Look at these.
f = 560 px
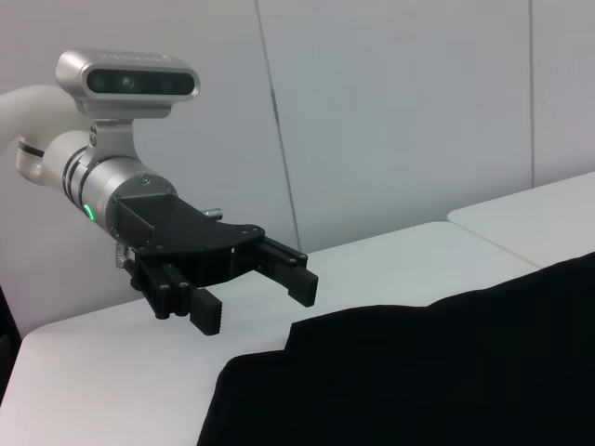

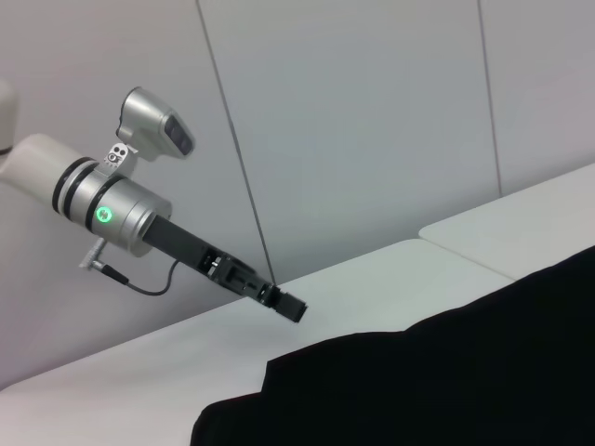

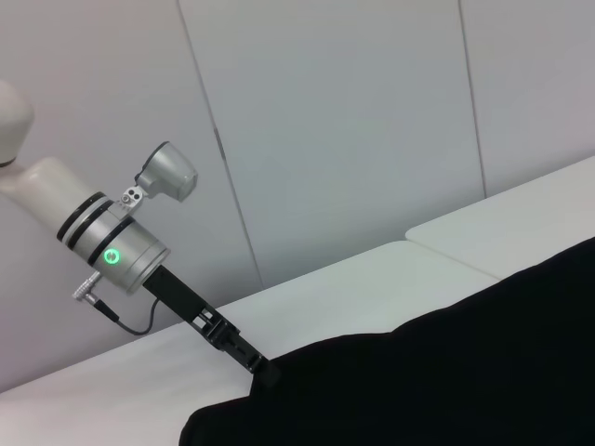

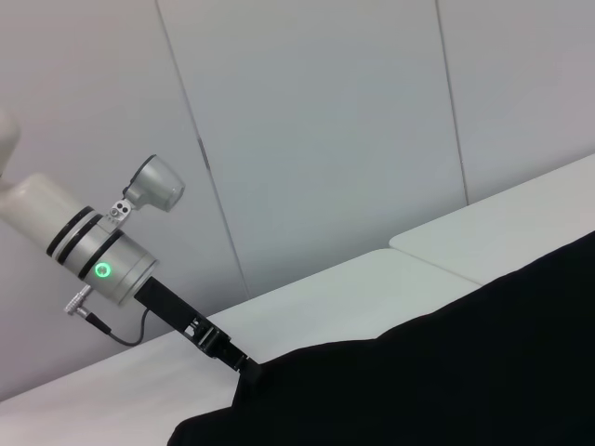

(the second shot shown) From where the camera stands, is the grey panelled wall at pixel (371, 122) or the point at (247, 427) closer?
the point at (247, 427)

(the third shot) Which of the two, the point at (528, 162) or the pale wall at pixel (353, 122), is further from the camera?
the point at (528, 162)

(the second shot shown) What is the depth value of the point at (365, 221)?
87.5 centimeters

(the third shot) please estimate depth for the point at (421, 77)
85.0 centimeters

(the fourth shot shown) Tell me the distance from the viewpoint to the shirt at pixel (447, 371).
51.6 centimeters

